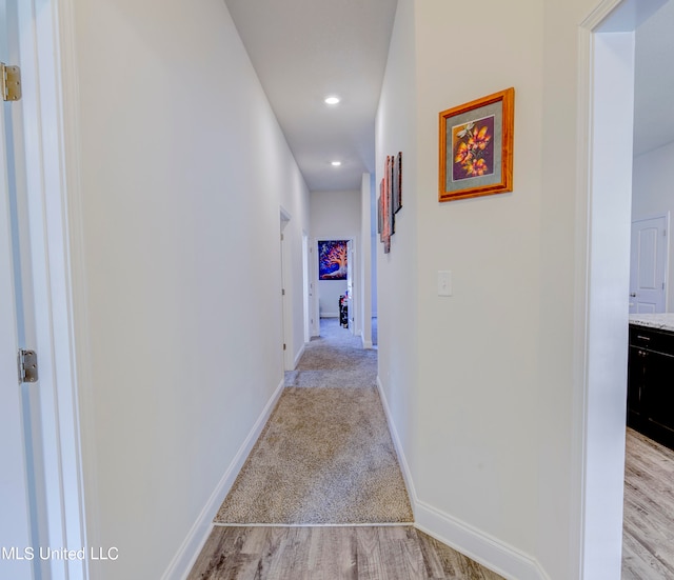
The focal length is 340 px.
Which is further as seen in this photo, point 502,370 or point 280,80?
point 280,80

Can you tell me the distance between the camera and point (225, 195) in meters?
2.00

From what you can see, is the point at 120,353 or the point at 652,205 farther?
the point at 652,205

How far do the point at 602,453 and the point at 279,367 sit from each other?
294 centimetres

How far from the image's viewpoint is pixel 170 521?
1315mm

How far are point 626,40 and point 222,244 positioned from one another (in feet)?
6.12

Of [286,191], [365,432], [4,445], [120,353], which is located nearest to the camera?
[4,445]

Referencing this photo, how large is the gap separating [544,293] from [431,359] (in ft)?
1.84

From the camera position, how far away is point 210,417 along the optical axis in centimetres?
172

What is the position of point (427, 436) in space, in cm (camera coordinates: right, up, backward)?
(43, -70, -162)

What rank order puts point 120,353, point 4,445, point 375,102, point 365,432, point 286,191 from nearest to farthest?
point 4,445
point 120,353
point 365,432
point 375,102
point 286,191

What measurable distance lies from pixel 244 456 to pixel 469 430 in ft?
4.96

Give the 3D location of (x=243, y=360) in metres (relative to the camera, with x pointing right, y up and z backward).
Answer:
(-0.64, -0.48, -2.31)

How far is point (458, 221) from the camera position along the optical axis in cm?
151

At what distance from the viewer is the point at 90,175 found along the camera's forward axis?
94cm

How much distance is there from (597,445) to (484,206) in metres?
0.96

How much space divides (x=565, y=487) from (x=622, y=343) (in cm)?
55

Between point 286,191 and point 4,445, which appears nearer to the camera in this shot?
point 4,445

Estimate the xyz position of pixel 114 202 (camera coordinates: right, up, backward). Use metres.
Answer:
(-0.68, 0.27, -1.03)

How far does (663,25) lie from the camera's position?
2051mm

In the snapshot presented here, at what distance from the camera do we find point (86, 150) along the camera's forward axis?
92 cm

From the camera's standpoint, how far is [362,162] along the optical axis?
496 centimetres

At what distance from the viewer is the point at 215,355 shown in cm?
179
